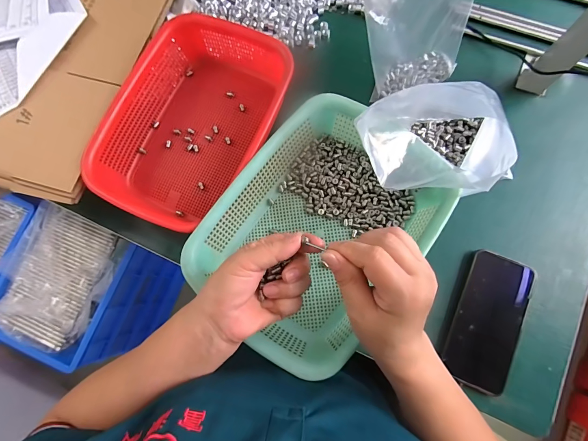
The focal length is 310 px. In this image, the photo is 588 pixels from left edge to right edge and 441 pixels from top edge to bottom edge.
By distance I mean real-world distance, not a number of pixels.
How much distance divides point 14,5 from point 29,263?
62.7cm

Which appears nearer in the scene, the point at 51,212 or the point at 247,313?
the point at 247,313

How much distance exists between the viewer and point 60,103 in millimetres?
436

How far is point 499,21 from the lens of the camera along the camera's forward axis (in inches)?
18.33

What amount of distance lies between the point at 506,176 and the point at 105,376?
53.9 cm

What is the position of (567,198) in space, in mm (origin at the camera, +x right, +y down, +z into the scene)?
(370, -29, 417)

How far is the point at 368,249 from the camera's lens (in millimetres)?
240

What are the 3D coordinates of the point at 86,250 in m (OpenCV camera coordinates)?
(-0.539, 0.077, 0.798)

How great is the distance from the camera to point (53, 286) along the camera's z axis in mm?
795

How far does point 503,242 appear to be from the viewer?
412 millimetres

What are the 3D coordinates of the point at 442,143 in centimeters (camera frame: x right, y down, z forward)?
(18.7, -9.7, 38.7)

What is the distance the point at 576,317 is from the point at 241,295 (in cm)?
40.8

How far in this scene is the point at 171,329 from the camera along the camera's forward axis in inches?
11.36

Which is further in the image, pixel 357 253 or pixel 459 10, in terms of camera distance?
pixel 459 10

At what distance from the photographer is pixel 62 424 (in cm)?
29.2

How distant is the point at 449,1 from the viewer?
1.259 feet

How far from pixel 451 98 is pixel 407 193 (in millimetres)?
129

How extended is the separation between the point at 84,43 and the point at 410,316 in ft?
1.850

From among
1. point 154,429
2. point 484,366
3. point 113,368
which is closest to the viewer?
point 154,429

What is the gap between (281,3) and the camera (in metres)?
0.493

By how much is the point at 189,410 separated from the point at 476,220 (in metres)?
0.402

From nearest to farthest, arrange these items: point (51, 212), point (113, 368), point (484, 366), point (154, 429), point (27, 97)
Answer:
point (154, 429), point (113, 368), point (484, 366), point (27, 97), point (51, 212)

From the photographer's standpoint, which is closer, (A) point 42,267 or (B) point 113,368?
(B) point 113,368
